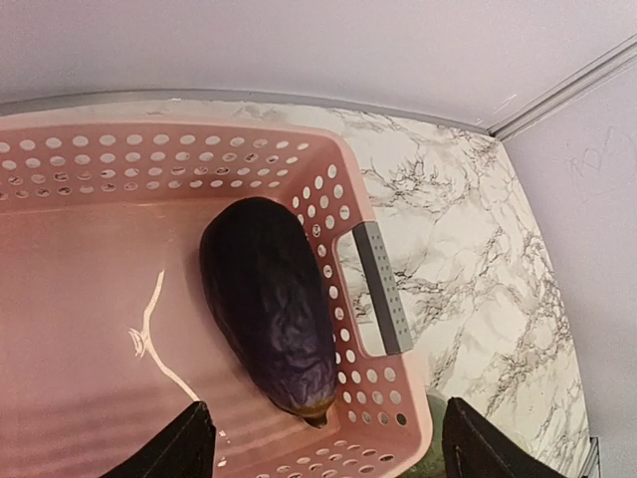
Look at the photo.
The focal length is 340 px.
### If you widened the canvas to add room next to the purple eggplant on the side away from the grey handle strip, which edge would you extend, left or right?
left

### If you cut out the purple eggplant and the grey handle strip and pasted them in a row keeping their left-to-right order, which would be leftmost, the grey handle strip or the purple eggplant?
the purple eggplant

